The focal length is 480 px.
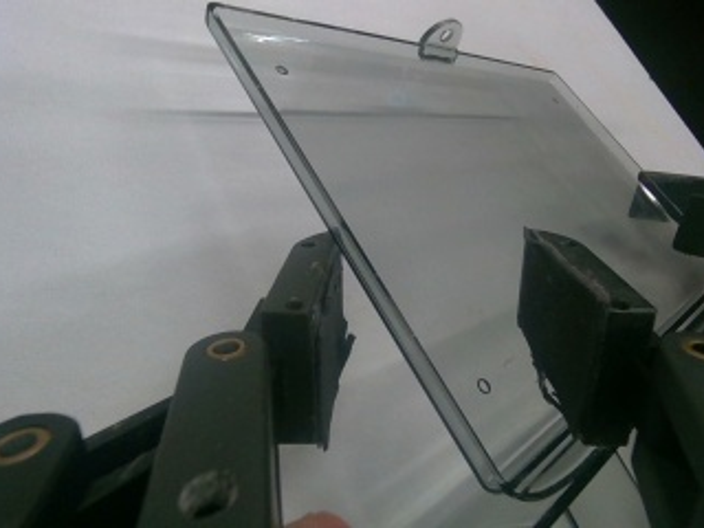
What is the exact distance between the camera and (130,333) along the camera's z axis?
10.1 centimetres

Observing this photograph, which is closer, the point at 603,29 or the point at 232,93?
the point at 232,93

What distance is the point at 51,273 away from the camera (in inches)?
3.91

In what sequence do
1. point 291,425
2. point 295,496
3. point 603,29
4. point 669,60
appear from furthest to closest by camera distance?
point 669,60
point 603,29
point 295,496
point 291,425

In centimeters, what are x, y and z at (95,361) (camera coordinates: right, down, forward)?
(-5.0, 1.9, 9.5)

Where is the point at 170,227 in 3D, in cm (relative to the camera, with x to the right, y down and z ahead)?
(-4.3, -0.9, 11.8)

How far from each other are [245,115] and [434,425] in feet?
0.350

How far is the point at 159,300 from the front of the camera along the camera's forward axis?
4.23 inches

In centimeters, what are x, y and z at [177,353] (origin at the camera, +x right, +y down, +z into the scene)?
(-3.7, 1.9, 10.4)

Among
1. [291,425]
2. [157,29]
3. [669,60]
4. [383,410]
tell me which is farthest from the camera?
[669,60]

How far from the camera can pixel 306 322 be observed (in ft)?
0.236

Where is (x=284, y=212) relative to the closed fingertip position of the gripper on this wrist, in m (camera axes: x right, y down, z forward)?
(-0.037, -0.021, 0.025)

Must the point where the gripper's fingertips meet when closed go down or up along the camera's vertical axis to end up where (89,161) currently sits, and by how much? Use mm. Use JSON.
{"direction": "up", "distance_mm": 30}

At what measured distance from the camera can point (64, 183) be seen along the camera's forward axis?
11.0 centimetres

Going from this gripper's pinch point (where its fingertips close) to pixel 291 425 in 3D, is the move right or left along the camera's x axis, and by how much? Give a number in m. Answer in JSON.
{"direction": "left", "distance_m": 0.027}

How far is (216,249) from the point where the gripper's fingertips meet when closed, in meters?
0.053

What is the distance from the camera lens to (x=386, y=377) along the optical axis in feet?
0.418

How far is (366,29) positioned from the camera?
8.40 inches

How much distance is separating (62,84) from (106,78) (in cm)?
1.1

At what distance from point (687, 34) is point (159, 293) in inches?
29.96

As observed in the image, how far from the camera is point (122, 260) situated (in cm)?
10.8

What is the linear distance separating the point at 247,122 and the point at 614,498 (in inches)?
6.50

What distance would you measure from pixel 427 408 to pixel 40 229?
9.9 cm

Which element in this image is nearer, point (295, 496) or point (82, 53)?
point (295, 496)

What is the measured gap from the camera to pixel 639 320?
6.5 cm

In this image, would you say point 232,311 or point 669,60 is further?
point 669,60
